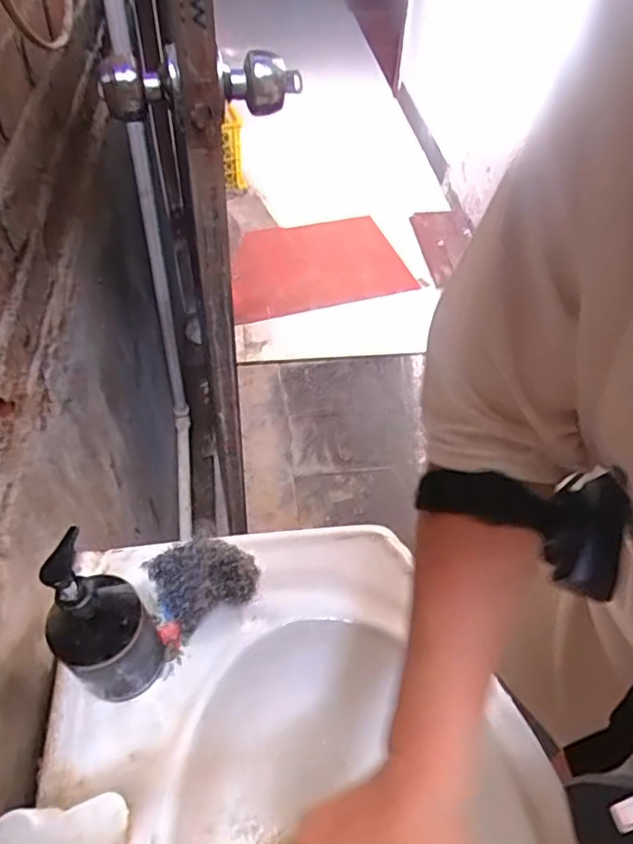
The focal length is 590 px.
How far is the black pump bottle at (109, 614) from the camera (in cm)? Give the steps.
Endpoints: (43, 563), (153, 683)
Physical size ≈ 12.3 cm
Size in pixels = sqrt((153 - 43)^2 + (683 - 563)^2) = 163 px
Depth = focal length * physical size / size in pixels = 590 * 12.3 / 163 = 44.5 cm
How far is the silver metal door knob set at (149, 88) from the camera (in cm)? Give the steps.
Endpoints: (99, 87), (302, 77)
Physical size ≈ 18.3 cm
Size in pixels = sqrt((302 - 99)^2 + (87 - 77)^2) = 203 px
Depth = focal length * physical size / size in pixels = 590 * 18.3 / 203 = 53.2 cm
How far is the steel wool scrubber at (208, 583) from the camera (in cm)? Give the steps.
Endpoints: (158, 612), (252, 555)
Physical size ≈ 10.2 cm
Size in pixels = sqrt((252 - 158)^2 + (612 - 555)^2) = 110 px
Depth = focal length * physical size / size in pixels = 590 * 10.2 / 110 = 54.7 cm
